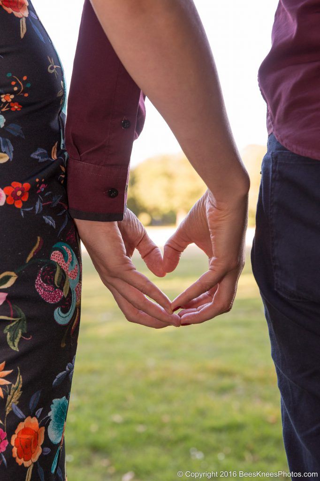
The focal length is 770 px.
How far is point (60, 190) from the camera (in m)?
0.96
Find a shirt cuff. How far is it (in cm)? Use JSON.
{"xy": [96, 191], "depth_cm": 96.3}
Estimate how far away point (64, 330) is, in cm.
93.3
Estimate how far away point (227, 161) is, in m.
0.91
